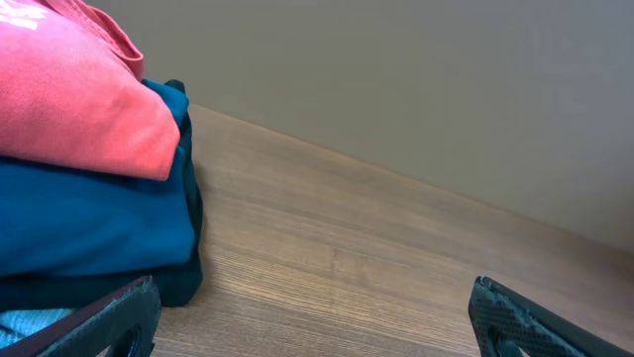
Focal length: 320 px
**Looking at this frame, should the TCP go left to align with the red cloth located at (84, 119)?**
Yes.

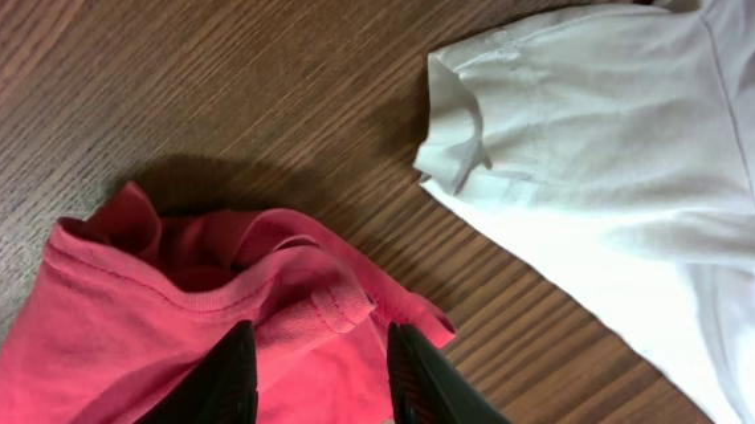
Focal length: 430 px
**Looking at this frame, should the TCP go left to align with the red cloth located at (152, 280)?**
Yes.

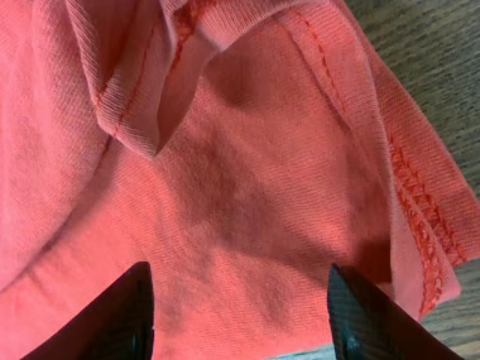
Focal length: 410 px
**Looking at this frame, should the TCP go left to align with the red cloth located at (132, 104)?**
Yes.

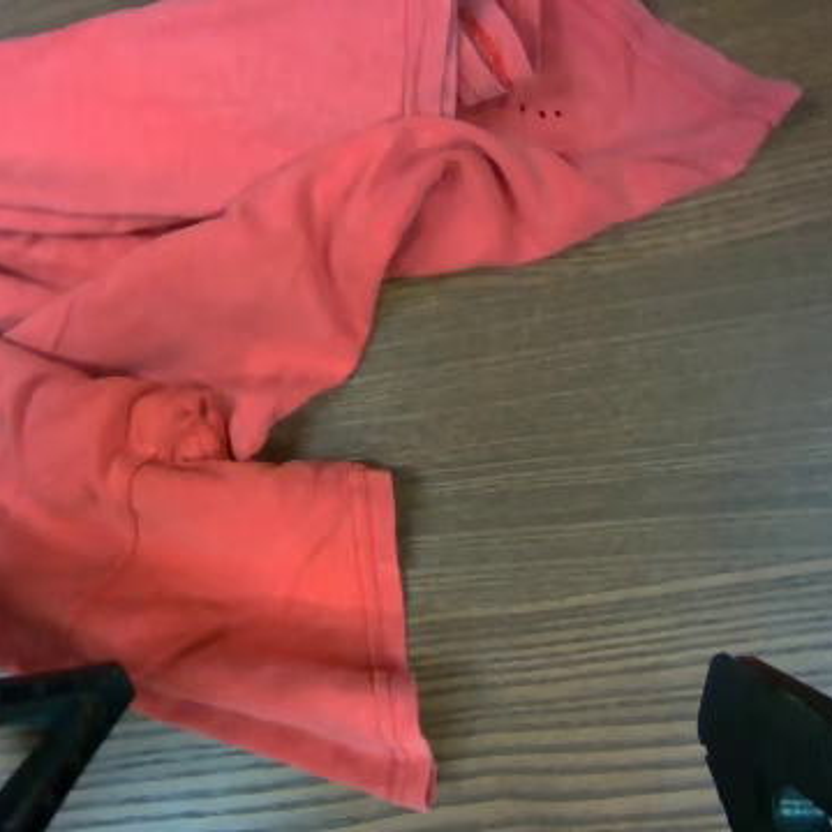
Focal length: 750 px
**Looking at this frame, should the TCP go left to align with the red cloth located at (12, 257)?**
Yes.

